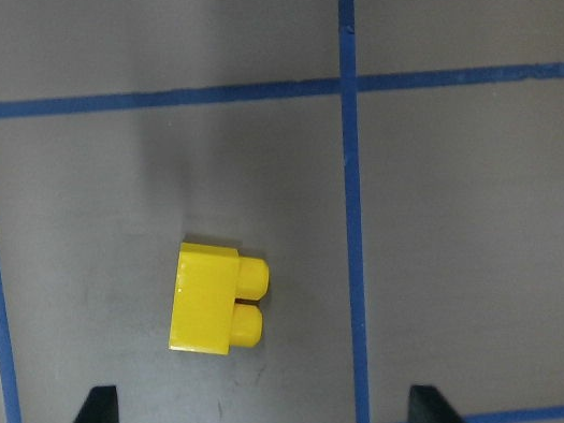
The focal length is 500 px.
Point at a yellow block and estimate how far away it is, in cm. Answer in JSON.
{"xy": [207, 323], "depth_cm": 29.9}
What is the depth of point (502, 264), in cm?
33.5
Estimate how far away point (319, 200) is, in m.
0.324
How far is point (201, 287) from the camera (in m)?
0.296
